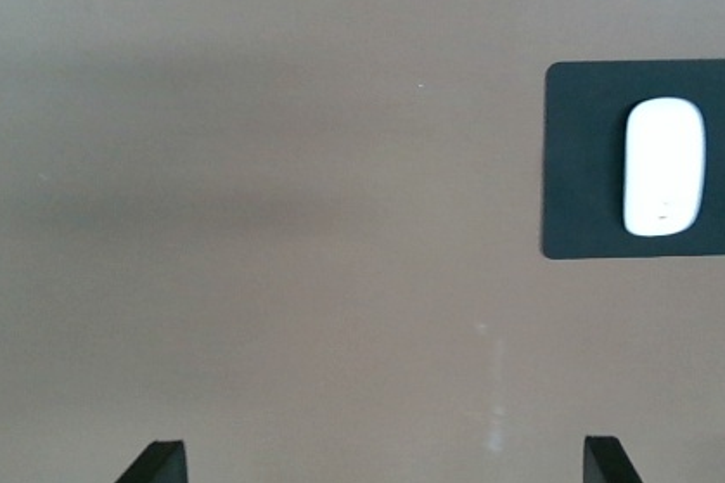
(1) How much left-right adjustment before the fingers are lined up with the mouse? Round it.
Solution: right 19 centimeters
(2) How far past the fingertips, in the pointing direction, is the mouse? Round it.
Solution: 36 centimeters
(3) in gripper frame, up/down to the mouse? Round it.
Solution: up 8 centimeters
